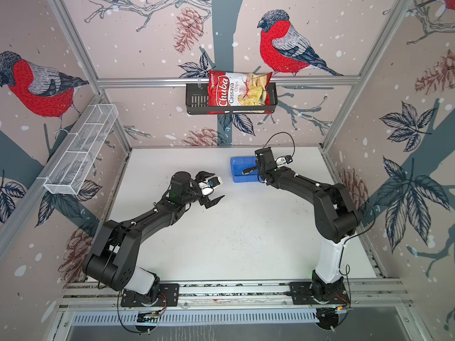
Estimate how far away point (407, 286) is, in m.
0.765
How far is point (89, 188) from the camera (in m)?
0.925
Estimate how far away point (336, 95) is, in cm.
103.5
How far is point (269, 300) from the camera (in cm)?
73.6
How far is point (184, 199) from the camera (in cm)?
72.0
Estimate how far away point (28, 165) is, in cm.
67.2
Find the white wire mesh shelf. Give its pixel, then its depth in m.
(72, 170), 0.726 m
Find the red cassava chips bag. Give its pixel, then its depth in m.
(226, 88), 0.891 m
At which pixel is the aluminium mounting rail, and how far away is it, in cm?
(194, 295), 75.8 cm
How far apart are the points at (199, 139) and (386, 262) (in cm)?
104.7
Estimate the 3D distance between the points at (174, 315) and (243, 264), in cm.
30.7
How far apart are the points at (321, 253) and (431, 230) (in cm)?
37.3
